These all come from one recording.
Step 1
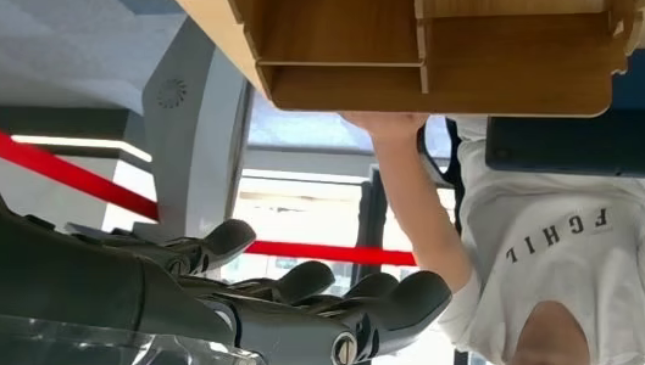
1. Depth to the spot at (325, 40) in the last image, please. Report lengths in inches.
approx. 11.2 in
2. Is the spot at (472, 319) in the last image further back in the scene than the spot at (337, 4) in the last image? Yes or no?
yes
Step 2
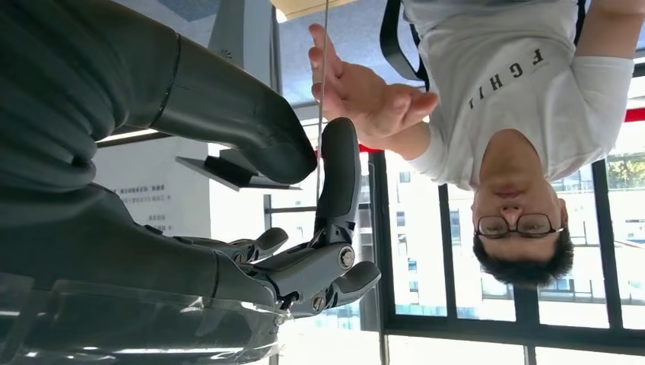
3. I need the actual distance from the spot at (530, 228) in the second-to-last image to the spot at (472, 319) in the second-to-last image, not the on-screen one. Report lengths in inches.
approx. 7.4 in
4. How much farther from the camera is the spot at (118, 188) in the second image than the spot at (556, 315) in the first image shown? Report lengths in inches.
113.4 in
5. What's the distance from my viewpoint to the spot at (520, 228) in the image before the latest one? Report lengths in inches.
approx. 35.0 in
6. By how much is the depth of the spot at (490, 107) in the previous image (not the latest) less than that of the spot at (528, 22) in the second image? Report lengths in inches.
16.6 in
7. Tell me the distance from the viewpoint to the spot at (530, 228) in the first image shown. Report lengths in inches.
approx. 34.6 in
